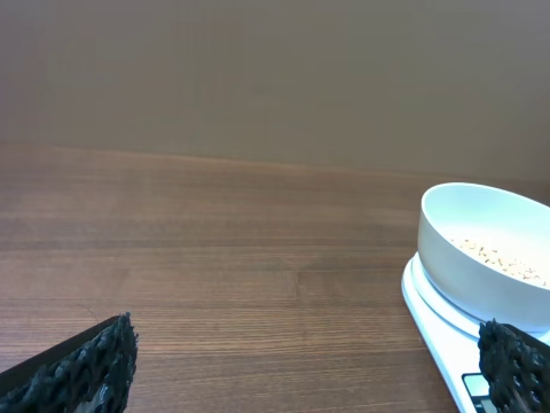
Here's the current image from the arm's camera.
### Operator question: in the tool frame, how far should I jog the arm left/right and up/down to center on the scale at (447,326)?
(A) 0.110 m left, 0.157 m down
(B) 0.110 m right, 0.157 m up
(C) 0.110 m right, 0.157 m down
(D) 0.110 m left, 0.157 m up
C

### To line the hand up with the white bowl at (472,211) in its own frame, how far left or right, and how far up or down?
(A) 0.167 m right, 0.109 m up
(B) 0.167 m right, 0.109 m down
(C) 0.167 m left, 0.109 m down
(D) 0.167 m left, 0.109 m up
B

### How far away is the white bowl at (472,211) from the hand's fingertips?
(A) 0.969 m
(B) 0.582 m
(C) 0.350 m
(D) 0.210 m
C

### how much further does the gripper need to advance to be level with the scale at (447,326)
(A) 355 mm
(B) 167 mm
B

